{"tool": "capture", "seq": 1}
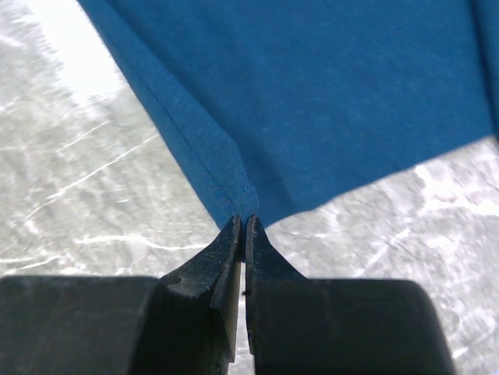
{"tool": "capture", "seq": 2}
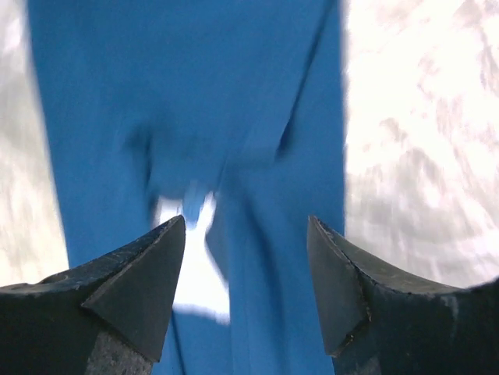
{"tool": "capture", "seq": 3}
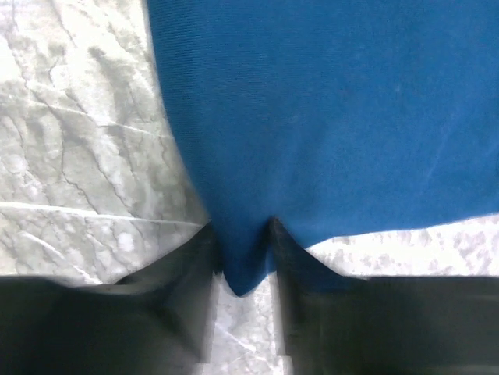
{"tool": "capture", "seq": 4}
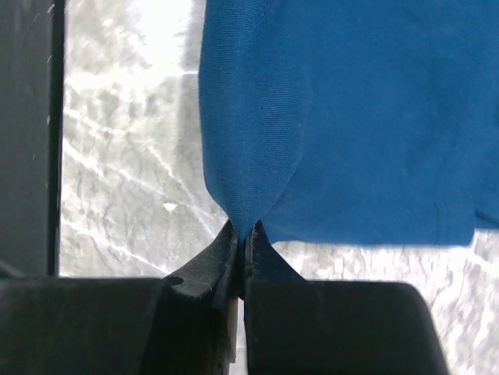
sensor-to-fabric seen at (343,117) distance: 20.1 cm
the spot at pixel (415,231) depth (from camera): 22.8 cm
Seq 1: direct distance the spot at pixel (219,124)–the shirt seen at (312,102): 6.4 cm
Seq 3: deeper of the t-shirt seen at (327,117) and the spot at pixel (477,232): The spot at pixel (477,232)
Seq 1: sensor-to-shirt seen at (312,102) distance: 20.4 cm
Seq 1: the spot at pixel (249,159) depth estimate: 20.7 cm
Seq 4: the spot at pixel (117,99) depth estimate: 19.6 cm
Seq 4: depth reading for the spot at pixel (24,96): 18.9 cm
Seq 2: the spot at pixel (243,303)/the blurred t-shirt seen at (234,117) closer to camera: The blurred t-shirt seen at (234,117)
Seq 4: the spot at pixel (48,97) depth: 19.0 cm
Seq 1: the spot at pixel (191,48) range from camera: 18.9 cm
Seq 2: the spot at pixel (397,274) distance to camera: 8.0 cm
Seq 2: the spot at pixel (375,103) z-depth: 19.0 cm
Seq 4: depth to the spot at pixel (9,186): 19.9 cm
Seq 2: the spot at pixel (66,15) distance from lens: 22.0 cm
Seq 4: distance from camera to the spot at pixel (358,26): 18.8 cm
